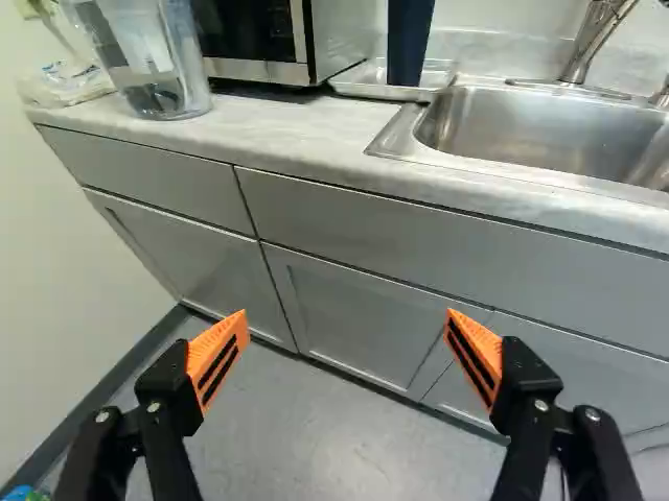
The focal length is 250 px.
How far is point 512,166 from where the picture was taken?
0.968 feet

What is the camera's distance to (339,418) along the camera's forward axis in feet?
2.76

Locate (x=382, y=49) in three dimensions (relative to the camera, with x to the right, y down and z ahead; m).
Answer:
(0.108, -0.583, 0.680)

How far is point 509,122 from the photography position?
57.3 centimetres

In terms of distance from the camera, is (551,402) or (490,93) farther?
(490,93)

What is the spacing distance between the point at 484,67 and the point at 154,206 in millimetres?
895

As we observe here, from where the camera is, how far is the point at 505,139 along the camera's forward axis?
0.59m

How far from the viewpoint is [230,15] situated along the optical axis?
0.42m

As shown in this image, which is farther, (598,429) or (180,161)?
(180,161)

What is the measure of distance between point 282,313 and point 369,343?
0.27 metres

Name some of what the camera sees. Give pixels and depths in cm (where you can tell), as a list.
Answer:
- dark blue cup (410, 43): 45.4 cm
- shallow tray (362, 81)
- bench (282, 132): 39.1 cm
- grey cabinets (355, 303): 57.0 cm

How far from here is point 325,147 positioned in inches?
13.77

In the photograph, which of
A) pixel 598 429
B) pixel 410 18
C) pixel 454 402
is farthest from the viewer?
pixel 454 402

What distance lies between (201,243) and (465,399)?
808 millimetres

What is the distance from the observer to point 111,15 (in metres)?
0.33

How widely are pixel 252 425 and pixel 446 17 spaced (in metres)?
1.32

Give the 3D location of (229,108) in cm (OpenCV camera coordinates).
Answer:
(-21.9, -29.4, 47.8)

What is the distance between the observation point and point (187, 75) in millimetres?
406
